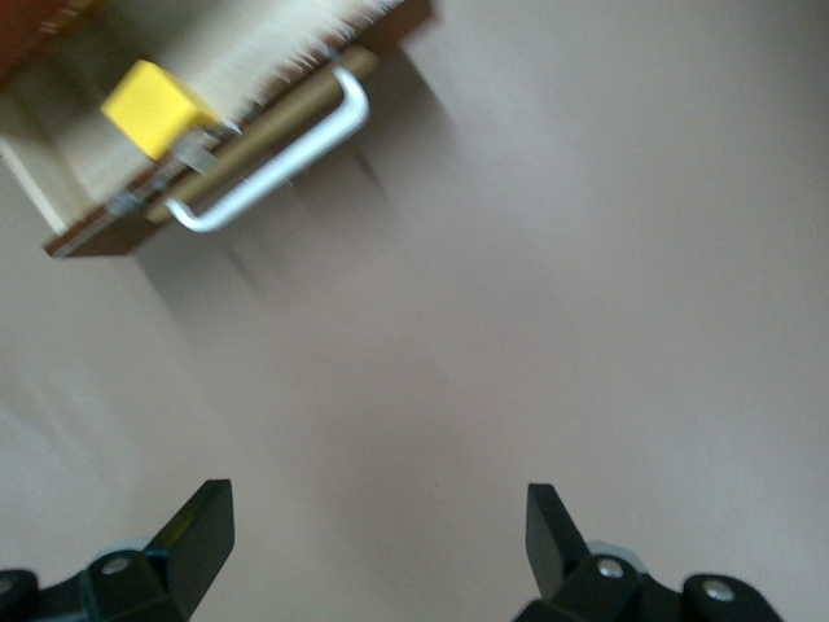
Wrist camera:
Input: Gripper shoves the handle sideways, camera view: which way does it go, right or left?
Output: Left
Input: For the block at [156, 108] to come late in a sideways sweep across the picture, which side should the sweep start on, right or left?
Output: Right
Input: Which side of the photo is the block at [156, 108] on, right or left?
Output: Left
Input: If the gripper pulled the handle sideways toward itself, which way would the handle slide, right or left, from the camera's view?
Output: Right
